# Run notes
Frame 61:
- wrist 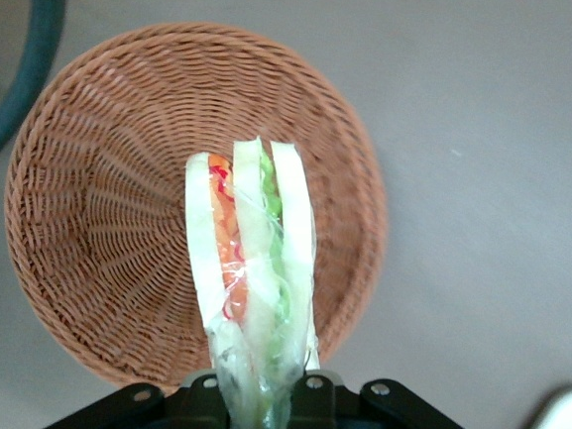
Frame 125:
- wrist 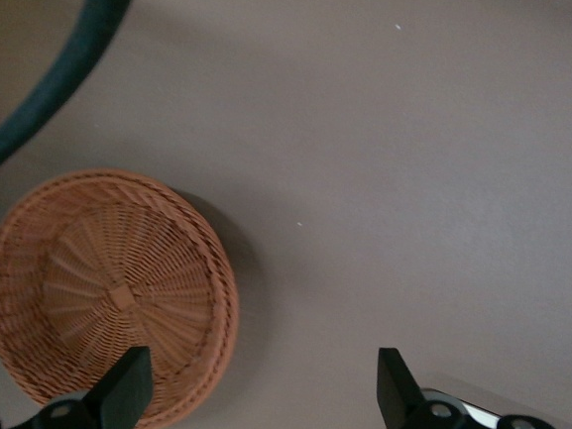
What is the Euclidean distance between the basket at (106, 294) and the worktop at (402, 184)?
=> 36.5cm
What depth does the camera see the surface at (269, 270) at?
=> 44.3cm
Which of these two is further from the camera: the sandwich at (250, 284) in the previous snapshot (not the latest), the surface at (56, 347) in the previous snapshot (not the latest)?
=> the surface at (56, 347) in the previous snapshot (not the latest)
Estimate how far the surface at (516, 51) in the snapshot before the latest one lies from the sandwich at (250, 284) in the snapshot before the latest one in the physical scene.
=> 31.3cm
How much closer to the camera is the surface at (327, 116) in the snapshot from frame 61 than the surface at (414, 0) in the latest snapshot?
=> 13.1cm
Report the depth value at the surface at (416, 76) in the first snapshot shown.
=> 32.1cm
